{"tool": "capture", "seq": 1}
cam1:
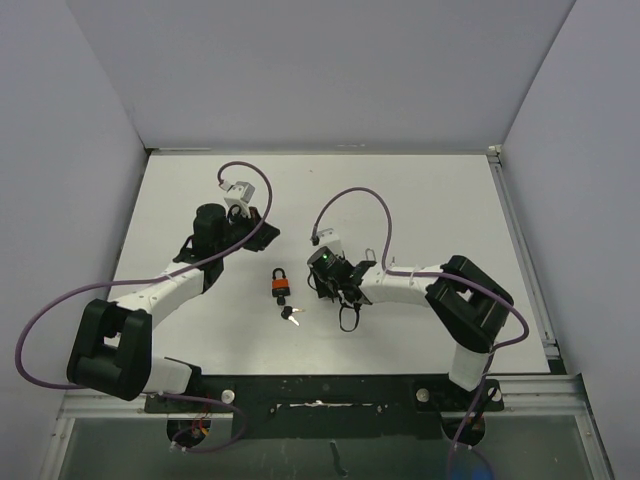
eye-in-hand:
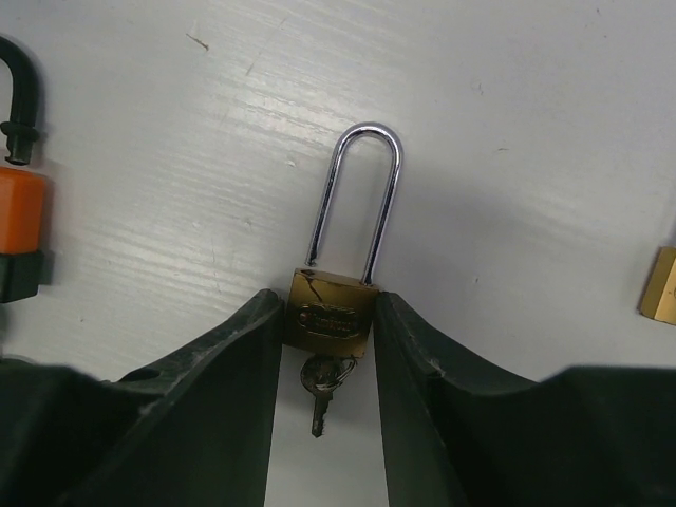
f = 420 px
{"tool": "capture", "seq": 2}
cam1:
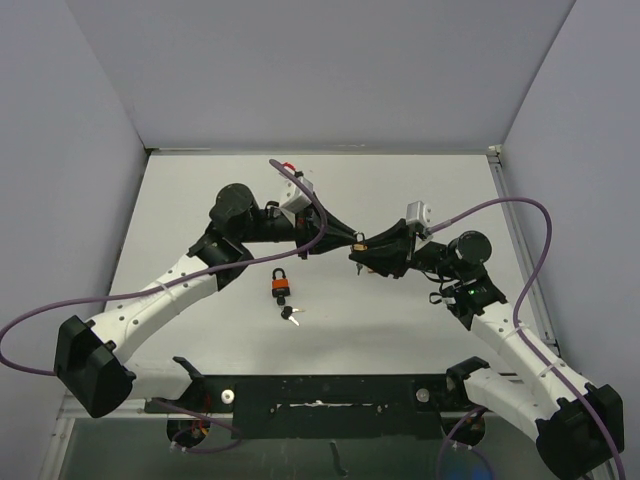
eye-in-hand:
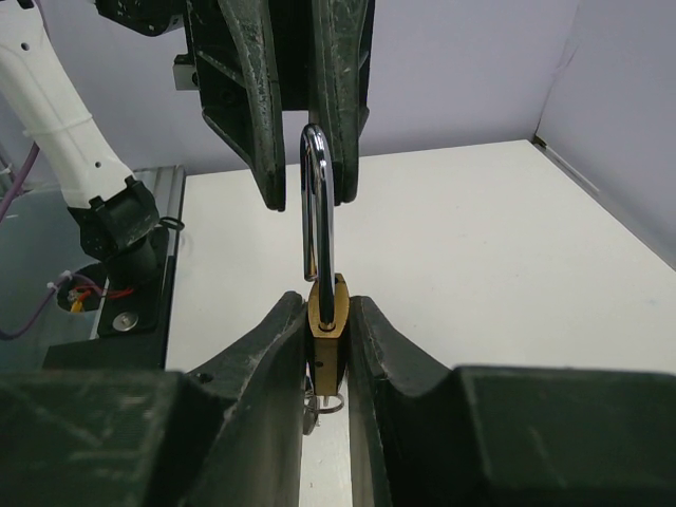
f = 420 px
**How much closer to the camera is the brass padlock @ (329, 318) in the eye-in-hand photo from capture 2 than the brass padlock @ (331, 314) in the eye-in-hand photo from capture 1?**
2.0 centimetres.

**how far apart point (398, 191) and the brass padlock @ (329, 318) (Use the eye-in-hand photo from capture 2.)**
Approximately 63.3 centimetres.

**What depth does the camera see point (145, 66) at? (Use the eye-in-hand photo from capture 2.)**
Approximately 66.5 centimetres.

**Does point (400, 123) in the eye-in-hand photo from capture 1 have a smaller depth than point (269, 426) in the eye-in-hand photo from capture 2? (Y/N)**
N.

